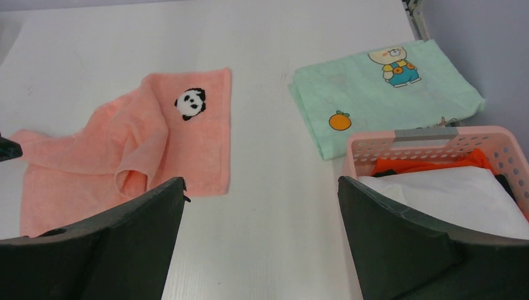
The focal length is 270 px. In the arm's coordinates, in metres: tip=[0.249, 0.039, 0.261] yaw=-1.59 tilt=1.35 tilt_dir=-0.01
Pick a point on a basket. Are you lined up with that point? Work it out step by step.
Basket: at (438, 145)
Where the gripper would land if lowered straight down: (275, 243)
Offset right in the image ≈ 0.224 m
Offset up in the image ≈ 0.115 m
Image right, in the arm's axes = (cos(yaw), sin(yaw)) = (cos(-1.59), sin(-1.59)) = (-0.019, -1.000)
Image up, in the arm's axes = (-sin(yaw), cos(yaw)) = (1.000, -0.019)
Move = offset right * image right + offset up * image up = 0.224 * (-0.019, -1.000) + 0.115 * (1.000, -0.019) = (0.111, -0.226) m
Target = tip + move = (0.249, 0.039) + (0.111, -0.226) = (0.360, -0.187) m
Distance to move = sqrt(0.111^2 + (-0.226)^2) = 0.252 m
Lined up (within 0.02 m)? 0.252 >= 0.02, so no
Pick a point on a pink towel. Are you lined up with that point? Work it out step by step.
Pink towel: at (153, 137)
Where the gripper would land if lowered straight down: (275, 243)
Offset right in the image ≈ -0.188 m
Offset up in the image ≈ 0.157 m
Image right, in the arm's axes = (cos(yaw), sin(yaw)) = (cos(-1.59), sin(-1.59)) = (-0.019, -1.000)
Image up, in the arm's axes = (-sin(yaw), cos(yaw)) = (1.000, -0.019)
Move = offset right * image right + offset up * image up = -0.188 * (-0.019, -1.000) + 0.157 * (1.000, -0.019) = (0.161, 0.185) m
Target = tip + move = (0.249, 0.039) + (0.161, 0.185) = (0.410, 0.224) m
Distance to move = sqrt(0.161^2 + 0.185^2) = 0.245 m
Lined up (within 0.02 m)? 0.245 >= 0.02, so no
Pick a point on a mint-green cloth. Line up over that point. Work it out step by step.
Mint-green cloth: at (340, 87)
Where the gripper would land if lowered straight down: (275, 243)
Offset right in the image ≈ 0.123 m
Offset up in the image ≈ 0.262 m
Image right, in the arm's axes = (cos(yaw), sin(yaw)) = (cos(-1.59), sin(-1.59)) = (-0.019, -1.000)
Image up, in the arm's axes = (-sin(yaw), cos(yaw)) = (1.000, -0.019)
Move = offset right * image right + offset up * image up = 0.123 * (-0.019, -1.000) + 0.262 * (1.000, -0.019) = (0.260, -0.128) m
Target = tip + move = (0.249, 0.039) + (0.260, -0.128) = (0.509, -0.089) m
Distance to move = sqrt(0.260^2 + (-0.128)^2) = 0.290 m
Lined up before the move (within 0.02 m)? 0.290 >= 0.02, so no
